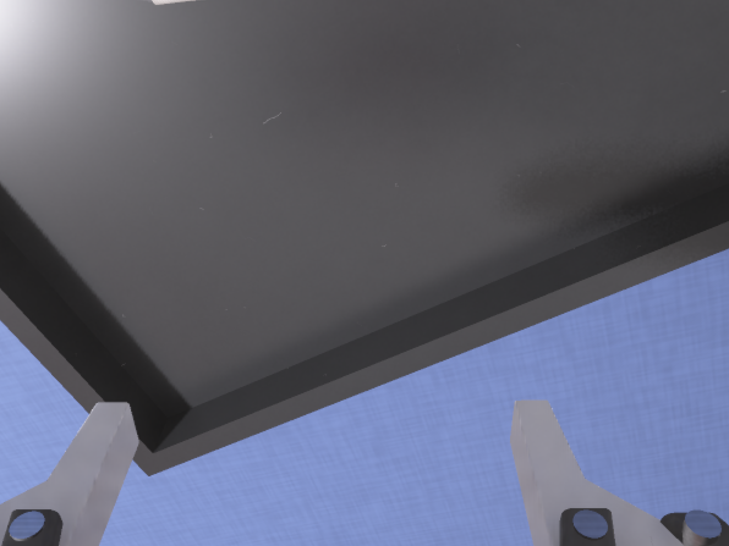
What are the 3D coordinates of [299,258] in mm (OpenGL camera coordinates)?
(-20, 4, -210)

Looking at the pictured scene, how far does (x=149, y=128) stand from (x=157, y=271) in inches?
1.80

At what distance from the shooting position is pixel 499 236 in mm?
203

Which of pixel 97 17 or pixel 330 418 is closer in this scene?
pixel 97 17

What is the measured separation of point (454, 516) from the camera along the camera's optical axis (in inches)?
10.56

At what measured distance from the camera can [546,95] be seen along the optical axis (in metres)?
0.182

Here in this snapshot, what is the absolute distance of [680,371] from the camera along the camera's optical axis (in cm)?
22.9

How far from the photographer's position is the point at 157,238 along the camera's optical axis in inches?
8.22

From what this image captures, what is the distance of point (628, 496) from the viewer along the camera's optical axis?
10.18 inches

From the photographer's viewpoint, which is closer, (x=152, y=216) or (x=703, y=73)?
(x=703, y=73)

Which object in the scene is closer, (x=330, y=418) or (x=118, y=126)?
(x=118, y=126)

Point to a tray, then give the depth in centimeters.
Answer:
[338, 176], 19.6 centimeters

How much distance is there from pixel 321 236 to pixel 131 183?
0.056 metres

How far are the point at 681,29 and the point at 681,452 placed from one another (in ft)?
0.482

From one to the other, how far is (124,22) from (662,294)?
0.560ft

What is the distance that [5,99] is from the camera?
18.9cm

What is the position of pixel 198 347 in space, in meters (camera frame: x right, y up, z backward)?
(-0.054, -0.024, -0.229)

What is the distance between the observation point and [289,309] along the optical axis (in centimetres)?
22.0
